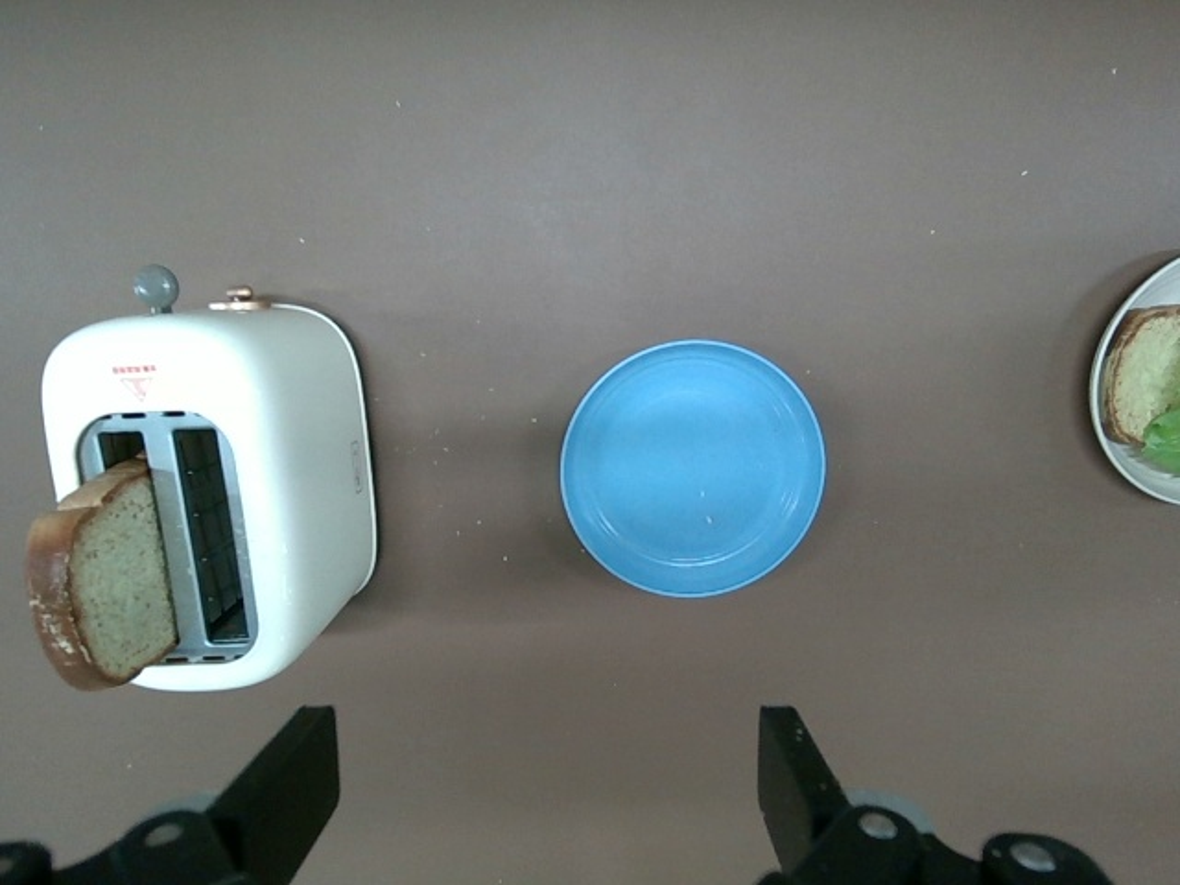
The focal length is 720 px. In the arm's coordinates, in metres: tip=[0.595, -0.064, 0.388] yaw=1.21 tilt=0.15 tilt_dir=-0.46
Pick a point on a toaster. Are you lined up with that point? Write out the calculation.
Toaster: at (235, 395)
Going straight down, the gripper lands at: (589, 413)
Error right in the image ≈ -0.190 m
Error up in the image ≈ 0.039 m
Image right, in the arm's axes = (cos(yaw), sin(yaw)) = (cos(1.21), sin(1.21)) = (0.353, 0.936)
Image up, in the arm's axes = (-sin(yaw), cos(yaw)) = (-0.936, 0.353)
Move = error right × image right + error up × image up = -0.190 × (0.353, 0.936) + 0.039 × (-0.936, 0.353) = (-0.104, -0.164) m
Target = tip + move = (0.595, -0.064) + (-0.104, -0.164) = (0.491, -0.228) m
Length of the move = √((-0.104)² + (-0.164)²) = 0.194 m
Lined up (within 0.02 m)? 0.194 ≥ 0.02, so no
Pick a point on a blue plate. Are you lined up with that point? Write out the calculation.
Blue plate: at (694, 443)
Going straight down, the gripper lands at: (589, 413)
Error right in the image ≈ 0.079 m
Error up in the image ≈ -0.028 m
Image right, in the arm's axes = (cos(yaw), sin(yaw)) = (cos(1.21), sin(1.21)) = (0.353, 0.936)
Image up, in the arm's axes = (-sin(yaw), cos(yaw)) = (-0.936, 0.353)
Move = error right × image right + error up × image up = 0.079 × (0.353, 0.936) + (-0.028) × (-0.936, 0.353) = (0.054, 0.064) m
Target = tip + move = (0.595, -0.064) + (0.054, 0.064) = (0.649, 0.000) m
Length of the move = √(0.054² + 0.064²) = 0.084 m
Lined up (within 0.02 m)? 0.084 ≥ 0.02, so no
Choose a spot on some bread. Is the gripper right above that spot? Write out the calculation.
Bread: at (96, 570)
Going straight down, the gripper lands at: (589, 413)
Error right in the image ≈ -0.245 m
Error up in the image ≈ -0.040 m
Image right, in the arm's axes = (cos(yaw), sin(yaw)) = (cos(1.21), sin(1.21)) = (0.353, 0.936)
Image up, in the arm's axes = (-sin(yaw), cos(yaw)) = (-0.936, 0.353)
Move = error right × image right + error up × image up = -0.245 × (0.353, 0.936) + (-0.040) × (-0.936, 0.353) = (-0.049, -0.243) m
Target = tip + move = (0.595, -0.064) + (-0.049, -0.243) = (0.546, -0.307) m
Length of the move = √((-0.049)² + (-0.243)²) = 0.248 m
Lined up (within 0.02 m)? 0.248 ≥ 0.02, so no
